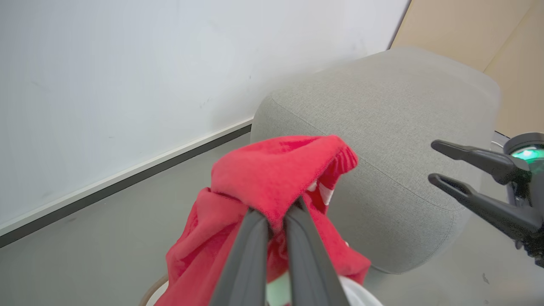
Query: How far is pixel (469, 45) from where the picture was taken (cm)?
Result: 117.0
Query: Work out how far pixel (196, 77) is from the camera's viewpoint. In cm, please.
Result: 63.8
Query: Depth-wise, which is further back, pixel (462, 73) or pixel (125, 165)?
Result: pixel (462, 73)
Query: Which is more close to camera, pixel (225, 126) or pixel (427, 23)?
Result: pixel (225, 126)
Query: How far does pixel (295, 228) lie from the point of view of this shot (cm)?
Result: 7.4
